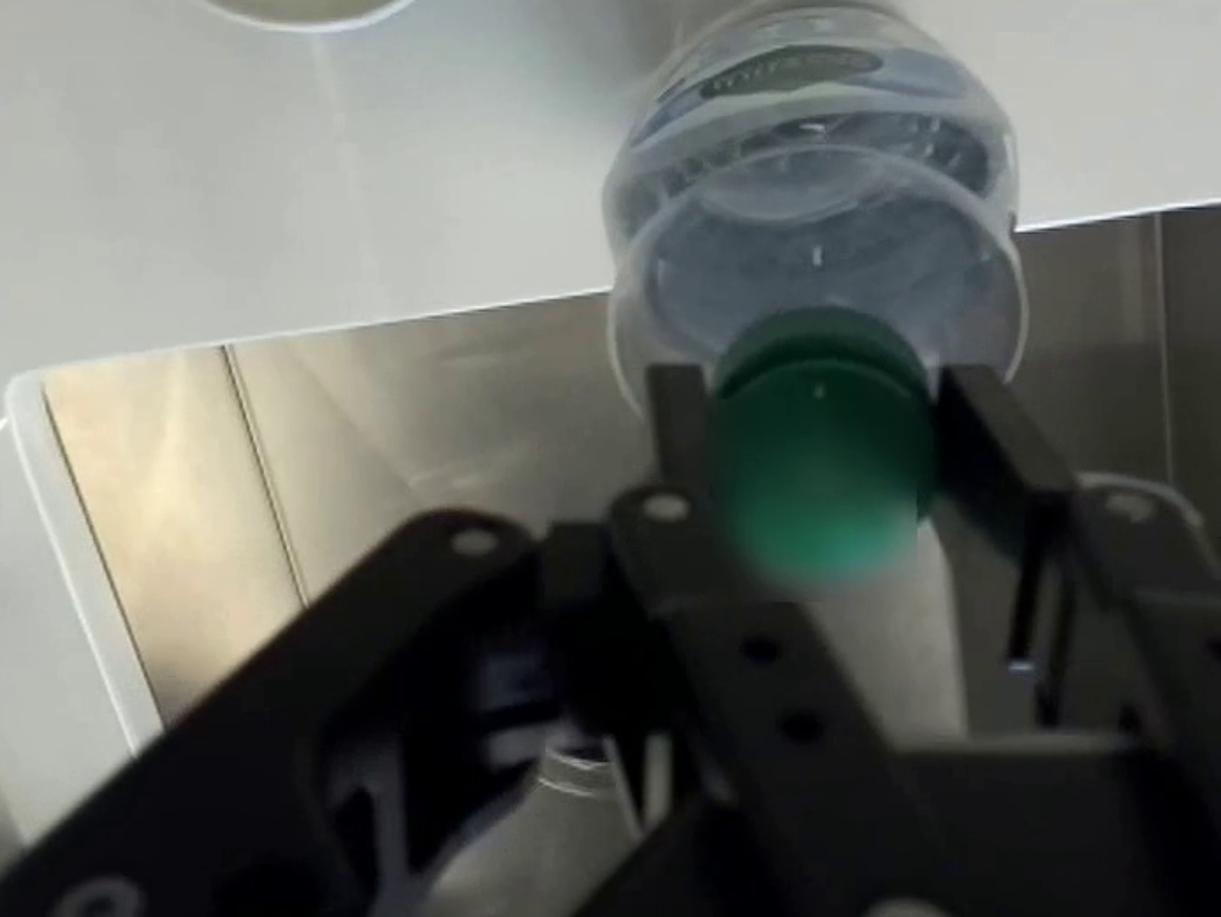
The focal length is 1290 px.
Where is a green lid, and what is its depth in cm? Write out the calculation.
Pixel: (829, 453)
Endpoints: (806, 311), (837, 578)
Span in pixels = √((837 - 806)² + (578 - 311)²) = 269 px
Actual span ≈ 3.5 cm
Depth = focal length × actual span / span in pixels = 1290 × 3.5 / 269 = 16.8 cm
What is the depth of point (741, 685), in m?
0.093
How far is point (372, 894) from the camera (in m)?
0.099
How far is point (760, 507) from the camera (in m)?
0.163
